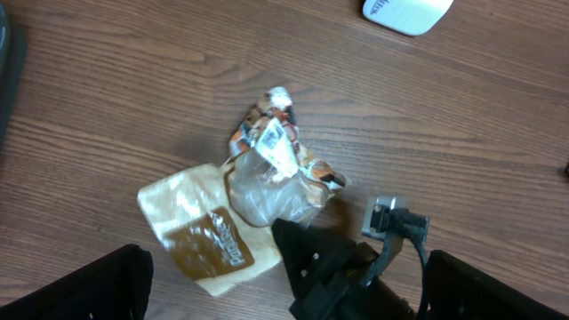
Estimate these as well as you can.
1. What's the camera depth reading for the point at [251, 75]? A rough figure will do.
Around 340 mm.
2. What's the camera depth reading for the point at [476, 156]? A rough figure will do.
Around 377 mm.
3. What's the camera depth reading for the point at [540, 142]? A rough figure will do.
Around 394 mm.
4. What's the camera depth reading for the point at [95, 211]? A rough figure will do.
Around 305 mm.
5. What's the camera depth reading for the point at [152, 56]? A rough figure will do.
Around 325 mm.
